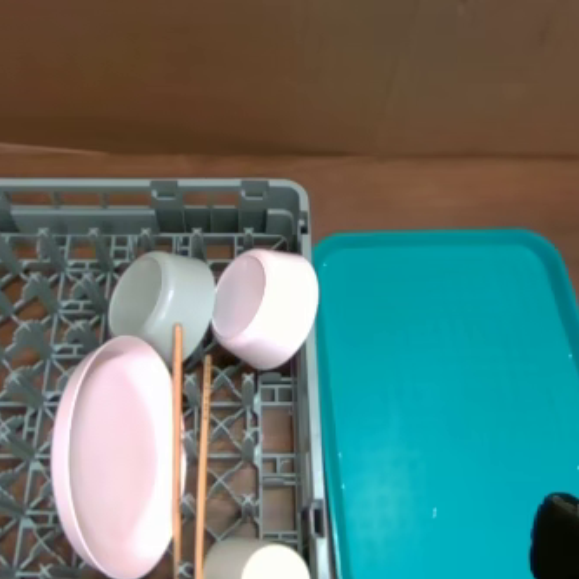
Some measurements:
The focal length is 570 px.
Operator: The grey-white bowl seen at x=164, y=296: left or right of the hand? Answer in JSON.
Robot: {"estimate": "left"}
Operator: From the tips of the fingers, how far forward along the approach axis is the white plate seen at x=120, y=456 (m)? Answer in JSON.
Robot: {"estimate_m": 0.28}
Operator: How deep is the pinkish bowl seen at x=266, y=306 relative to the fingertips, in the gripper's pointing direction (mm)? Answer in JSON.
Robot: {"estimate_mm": 378}
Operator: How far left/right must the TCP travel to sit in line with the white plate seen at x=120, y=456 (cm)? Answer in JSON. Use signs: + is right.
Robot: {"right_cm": -11}
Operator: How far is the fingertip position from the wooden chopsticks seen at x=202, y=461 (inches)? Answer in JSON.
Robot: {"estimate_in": 17}
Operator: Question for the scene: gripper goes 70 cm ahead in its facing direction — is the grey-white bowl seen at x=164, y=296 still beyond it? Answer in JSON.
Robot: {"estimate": false}
